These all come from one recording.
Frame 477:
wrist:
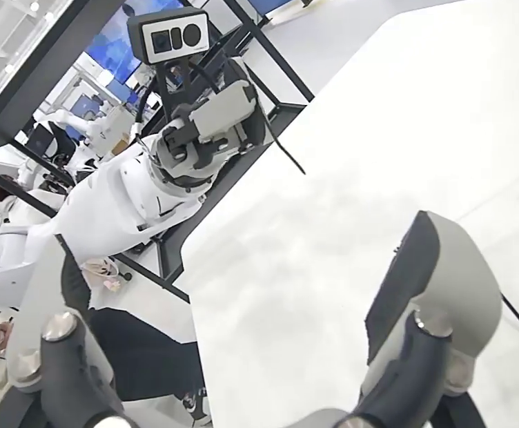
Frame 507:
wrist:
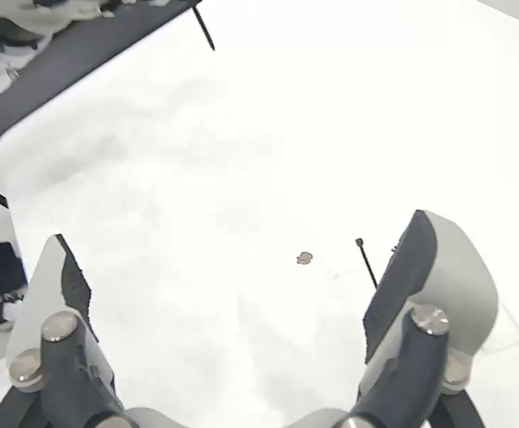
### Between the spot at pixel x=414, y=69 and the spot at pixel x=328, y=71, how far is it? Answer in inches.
Approx. 3.6 inches.

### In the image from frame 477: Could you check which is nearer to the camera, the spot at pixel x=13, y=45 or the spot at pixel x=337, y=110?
The spot at pixel x=337, y=110.

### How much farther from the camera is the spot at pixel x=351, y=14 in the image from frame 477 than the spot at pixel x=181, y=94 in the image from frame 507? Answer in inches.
64.9 inches.

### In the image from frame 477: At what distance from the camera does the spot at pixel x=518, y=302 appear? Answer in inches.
Approx. 8.3 inches.

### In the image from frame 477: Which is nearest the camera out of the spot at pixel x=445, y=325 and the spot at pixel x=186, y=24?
The spot at pixel x=445, y=325.

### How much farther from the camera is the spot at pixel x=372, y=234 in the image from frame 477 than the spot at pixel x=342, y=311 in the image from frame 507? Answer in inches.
2.5 inches.

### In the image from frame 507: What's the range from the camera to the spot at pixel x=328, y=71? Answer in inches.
Approx. 14.7 inches.

